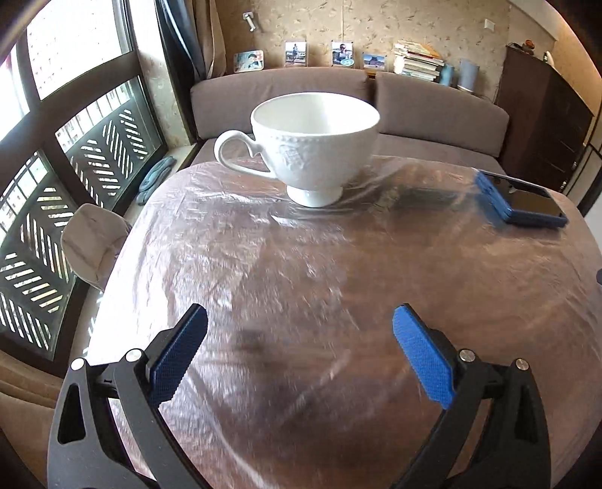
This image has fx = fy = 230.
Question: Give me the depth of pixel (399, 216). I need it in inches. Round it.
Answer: It's 7 in away.

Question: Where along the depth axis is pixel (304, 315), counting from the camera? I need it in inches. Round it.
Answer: Depth: 5 in.

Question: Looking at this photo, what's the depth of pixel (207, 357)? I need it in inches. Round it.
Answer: Close to 4 in.

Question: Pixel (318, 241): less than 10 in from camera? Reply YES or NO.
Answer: YES

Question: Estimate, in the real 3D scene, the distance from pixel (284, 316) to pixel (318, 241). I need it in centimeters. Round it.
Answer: Looks like 6 cm.

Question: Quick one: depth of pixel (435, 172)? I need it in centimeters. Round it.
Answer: Maybe 20 cm.

